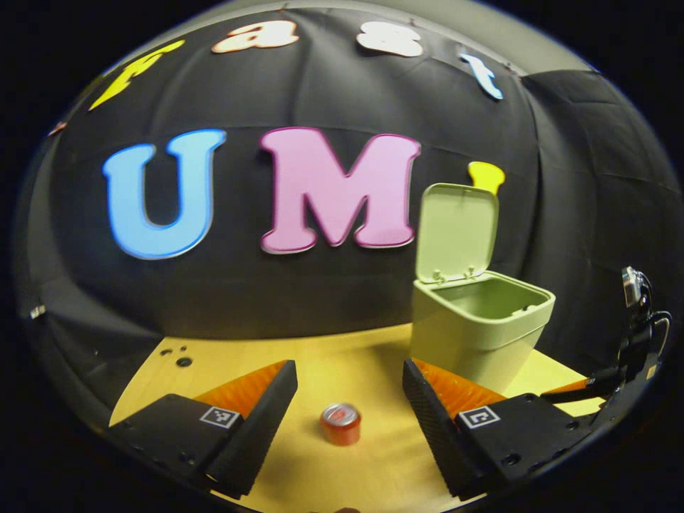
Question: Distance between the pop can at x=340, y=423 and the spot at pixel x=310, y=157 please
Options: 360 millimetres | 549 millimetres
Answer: 549 millimetres

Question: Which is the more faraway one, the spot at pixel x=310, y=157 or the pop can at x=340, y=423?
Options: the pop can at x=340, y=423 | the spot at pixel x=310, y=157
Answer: the spot at pixel x=310, y=157

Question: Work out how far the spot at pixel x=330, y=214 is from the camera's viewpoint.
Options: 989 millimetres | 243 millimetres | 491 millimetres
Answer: 491 millimetres

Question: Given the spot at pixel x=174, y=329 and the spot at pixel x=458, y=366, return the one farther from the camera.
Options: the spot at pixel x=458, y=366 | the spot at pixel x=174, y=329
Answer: the spot at pixel x=174, y=329

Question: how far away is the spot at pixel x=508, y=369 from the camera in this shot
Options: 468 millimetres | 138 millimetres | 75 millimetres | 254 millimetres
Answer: 254 millimetres

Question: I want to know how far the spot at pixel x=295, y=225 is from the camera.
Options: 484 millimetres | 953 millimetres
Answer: 484 millimetres

